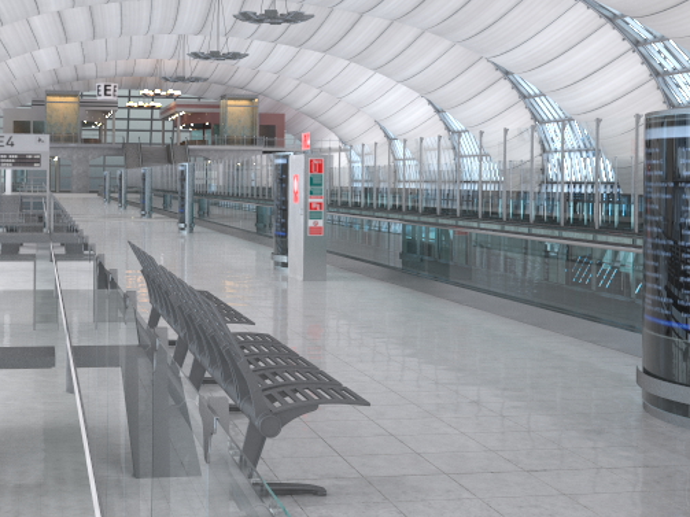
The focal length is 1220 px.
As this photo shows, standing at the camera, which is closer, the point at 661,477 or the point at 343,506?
the point at 343,506

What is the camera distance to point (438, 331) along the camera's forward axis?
11830mm

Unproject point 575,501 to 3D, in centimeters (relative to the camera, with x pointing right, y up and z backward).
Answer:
(103, -109, -566)

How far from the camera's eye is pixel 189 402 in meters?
2.25

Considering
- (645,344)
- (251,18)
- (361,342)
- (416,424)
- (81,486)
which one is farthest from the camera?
(251,18)

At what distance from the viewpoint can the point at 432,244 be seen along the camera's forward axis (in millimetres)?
15803

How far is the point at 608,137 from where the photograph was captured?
47.0 feet

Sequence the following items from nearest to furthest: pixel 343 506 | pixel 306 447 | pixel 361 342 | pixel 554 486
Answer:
1. pixel 343 506
2. pixel 554 486
3. pixel 306 447
4. pixel 361 342

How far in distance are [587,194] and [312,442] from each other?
8894 mm

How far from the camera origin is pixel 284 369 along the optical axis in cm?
627

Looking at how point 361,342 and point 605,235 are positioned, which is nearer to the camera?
point 361,342

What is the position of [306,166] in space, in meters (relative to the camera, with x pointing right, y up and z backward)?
(-0.55, 1.32, -17.38)

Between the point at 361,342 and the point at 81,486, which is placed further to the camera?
the point at 81,486

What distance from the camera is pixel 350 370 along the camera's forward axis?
365 inches

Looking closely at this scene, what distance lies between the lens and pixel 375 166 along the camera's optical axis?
78.6 feet

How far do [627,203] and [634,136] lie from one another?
766mm

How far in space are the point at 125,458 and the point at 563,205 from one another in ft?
40.2

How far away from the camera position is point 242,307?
13.7 metres

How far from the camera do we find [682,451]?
6.72 metres

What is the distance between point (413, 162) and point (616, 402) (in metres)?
13.7

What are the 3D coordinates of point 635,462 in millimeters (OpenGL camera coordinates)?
(1484, -1041, -6438)

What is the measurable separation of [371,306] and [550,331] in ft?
8.75

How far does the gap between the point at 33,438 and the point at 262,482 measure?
2970 centimetres
